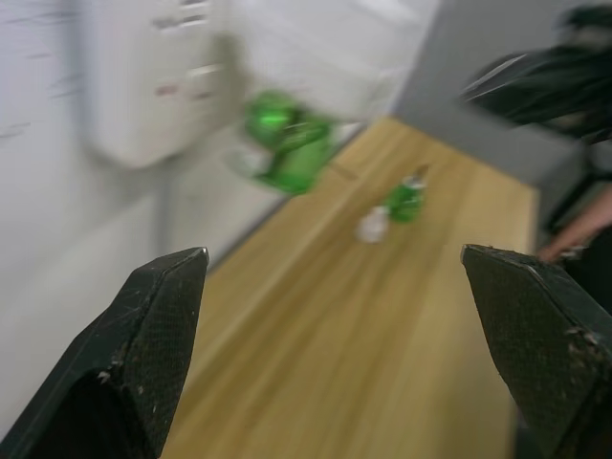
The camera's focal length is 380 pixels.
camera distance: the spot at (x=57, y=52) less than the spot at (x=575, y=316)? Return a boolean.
false
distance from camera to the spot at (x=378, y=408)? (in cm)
30 centimeters
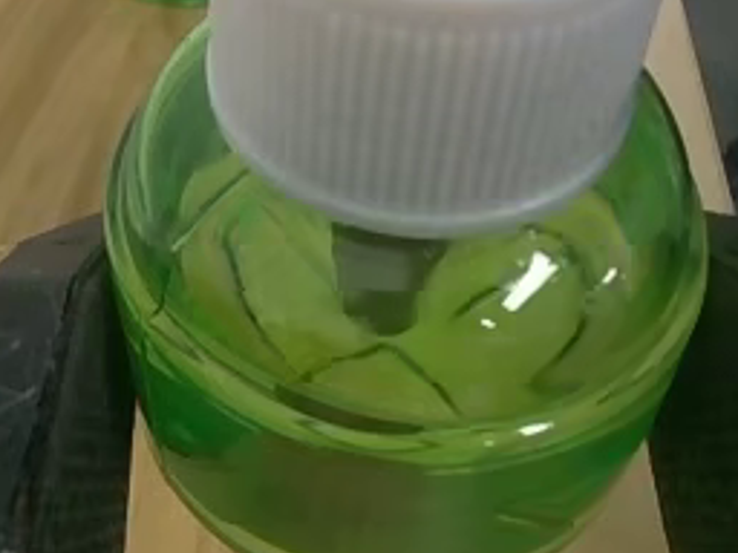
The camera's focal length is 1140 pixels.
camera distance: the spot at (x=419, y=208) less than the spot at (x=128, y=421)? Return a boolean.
true
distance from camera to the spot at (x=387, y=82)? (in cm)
6 centimeters
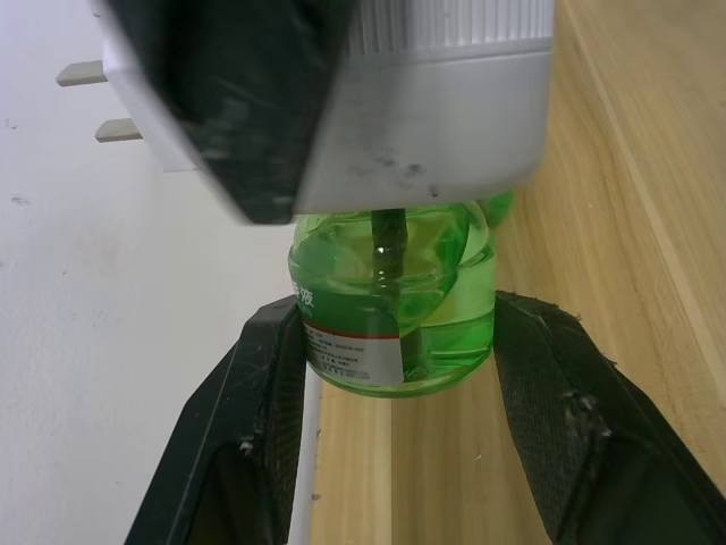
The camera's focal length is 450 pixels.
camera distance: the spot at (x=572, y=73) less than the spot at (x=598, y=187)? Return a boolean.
false
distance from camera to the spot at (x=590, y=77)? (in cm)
26 centimeters
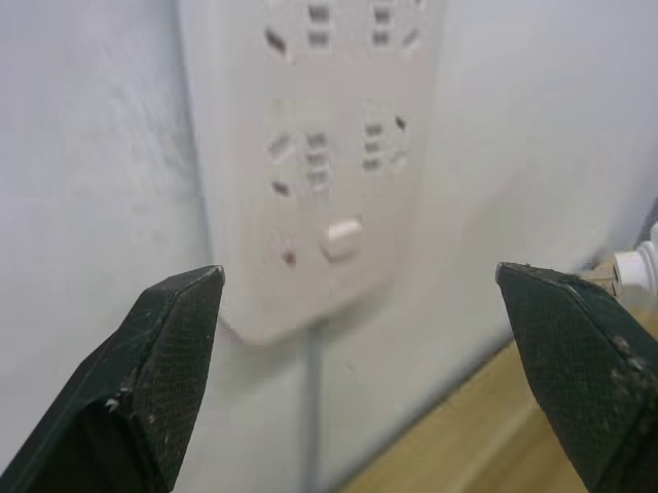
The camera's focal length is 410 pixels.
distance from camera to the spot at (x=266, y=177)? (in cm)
13 centimeters
